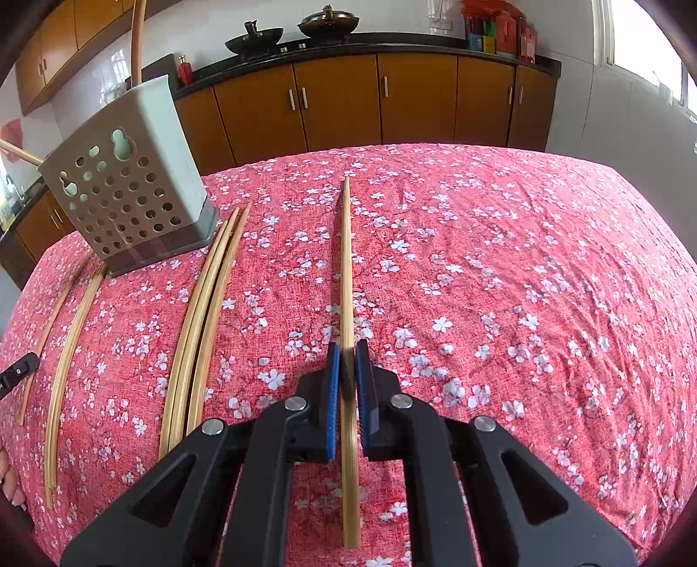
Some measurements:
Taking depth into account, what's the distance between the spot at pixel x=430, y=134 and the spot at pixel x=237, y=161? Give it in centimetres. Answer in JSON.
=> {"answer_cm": 102.7}
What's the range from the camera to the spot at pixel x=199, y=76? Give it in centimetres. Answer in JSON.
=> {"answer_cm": 113.4}
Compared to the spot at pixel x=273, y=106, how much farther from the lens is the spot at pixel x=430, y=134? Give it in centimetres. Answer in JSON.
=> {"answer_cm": 21.3}
